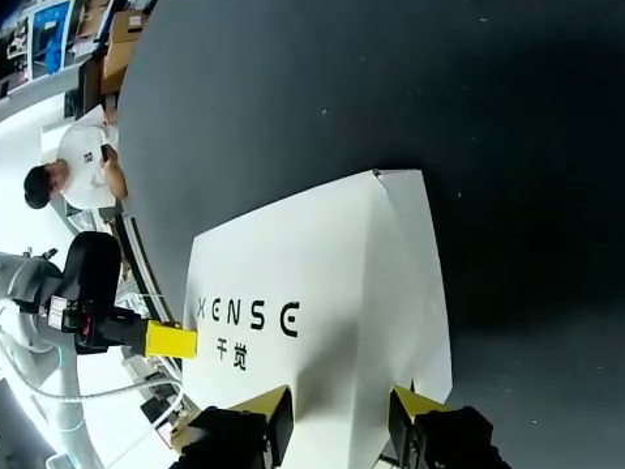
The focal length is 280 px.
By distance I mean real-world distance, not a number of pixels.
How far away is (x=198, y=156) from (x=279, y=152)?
133 millimetres

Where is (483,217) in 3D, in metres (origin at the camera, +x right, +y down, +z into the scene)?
(0.080, -0.011, 0.113)

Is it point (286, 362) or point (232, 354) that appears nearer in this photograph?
point (286, 362)

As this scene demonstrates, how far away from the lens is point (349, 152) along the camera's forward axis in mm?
154

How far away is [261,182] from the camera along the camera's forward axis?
214 millimetres

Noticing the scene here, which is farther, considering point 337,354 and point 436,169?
point 436,169

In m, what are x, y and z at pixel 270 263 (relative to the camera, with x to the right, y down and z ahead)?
(-0.022, 0.015, 0.146)

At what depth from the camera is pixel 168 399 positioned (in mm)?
2448

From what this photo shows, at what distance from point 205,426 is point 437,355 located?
0.404ft

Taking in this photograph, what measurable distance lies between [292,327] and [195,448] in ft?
0.241

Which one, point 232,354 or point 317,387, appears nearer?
point 317,387

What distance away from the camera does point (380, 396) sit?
96 millimetres

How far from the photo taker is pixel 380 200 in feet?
0.362

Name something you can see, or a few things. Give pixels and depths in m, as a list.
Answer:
- lid (329,276): 0.112 m

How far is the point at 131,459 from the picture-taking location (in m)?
1.962

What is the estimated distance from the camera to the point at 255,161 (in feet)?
0.699

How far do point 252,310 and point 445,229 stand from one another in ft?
0.377

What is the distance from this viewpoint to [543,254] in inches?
3.70
